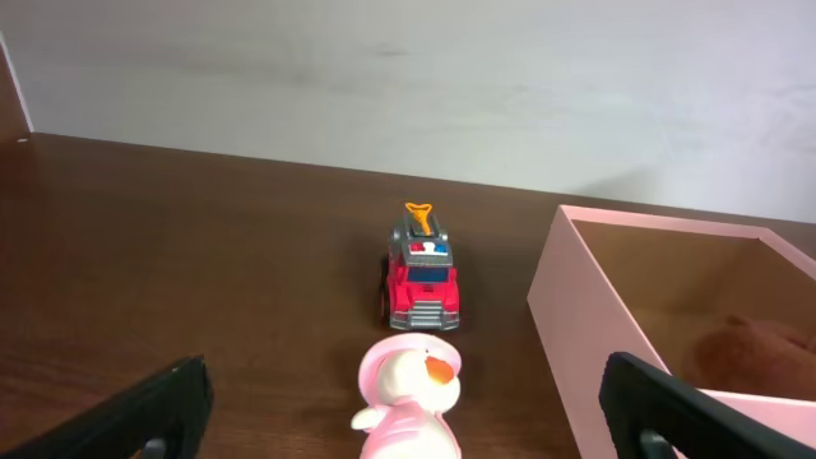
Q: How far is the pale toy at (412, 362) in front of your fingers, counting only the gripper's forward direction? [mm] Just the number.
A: 120
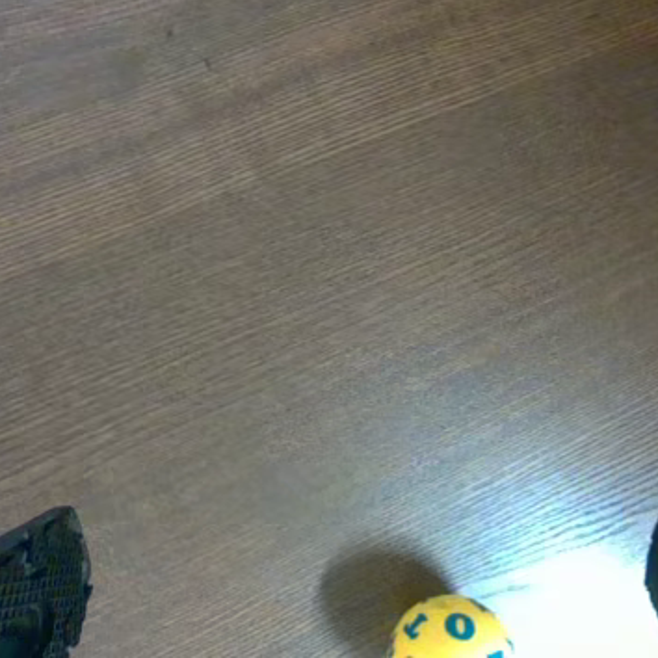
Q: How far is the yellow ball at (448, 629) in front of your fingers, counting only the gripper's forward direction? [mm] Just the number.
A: 126
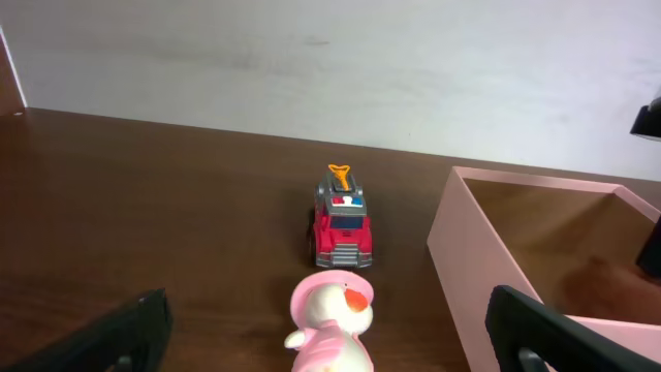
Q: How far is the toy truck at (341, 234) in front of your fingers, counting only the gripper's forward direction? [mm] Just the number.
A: 196
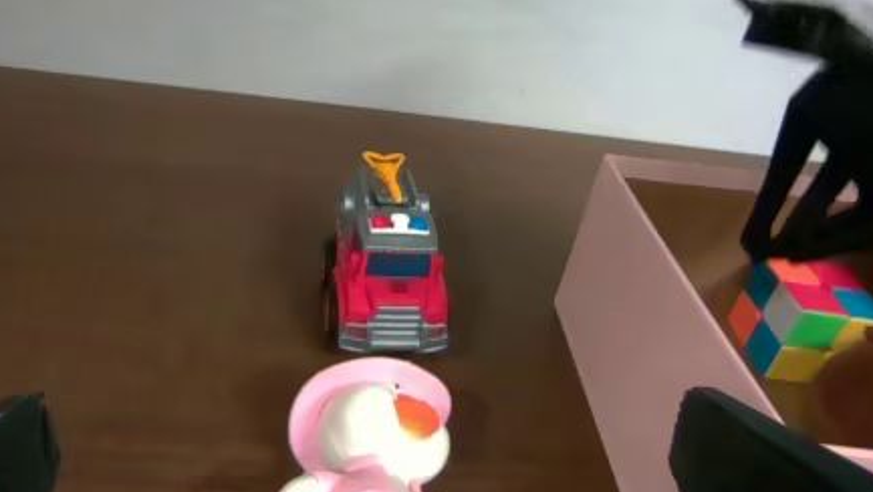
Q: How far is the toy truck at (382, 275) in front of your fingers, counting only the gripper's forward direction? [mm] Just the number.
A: 198
